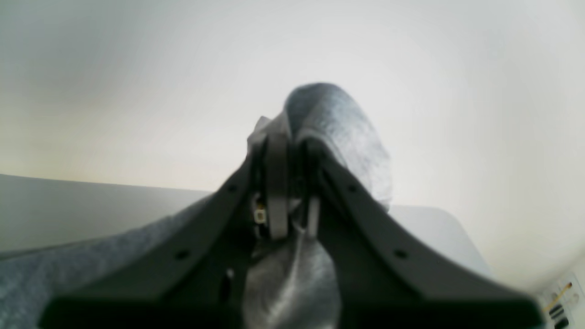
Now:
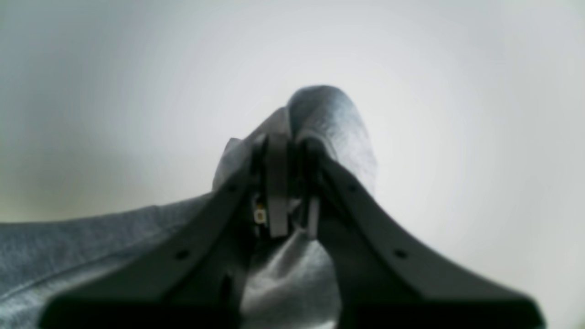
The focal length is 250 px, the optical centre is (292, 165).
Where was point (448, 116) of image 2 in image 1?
out of view
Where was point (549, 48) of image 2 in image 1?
out of view
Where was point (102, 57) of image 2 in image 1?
out of view
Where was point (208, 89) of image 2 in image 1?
out of view
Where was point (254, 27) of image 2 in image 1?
out of view
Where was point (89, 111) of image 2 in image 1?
out of view
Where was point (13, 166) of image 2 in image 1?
out of view
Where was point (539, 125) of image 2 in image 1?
out of view
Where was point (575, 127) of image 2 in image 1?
out of view
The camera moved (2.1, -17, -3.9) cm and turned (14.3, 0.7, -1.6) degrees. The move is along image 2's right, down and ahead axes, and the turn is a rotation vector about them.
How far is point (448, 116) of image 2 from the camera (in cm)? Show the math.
Match in image 1: out of view, so can't triangulate
Depth ≈ 44.4 cm
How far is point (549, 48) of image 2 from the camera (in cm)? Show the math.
Match in image 1: out of view, so can't triangulate
Depth ≈ 39.8 cm
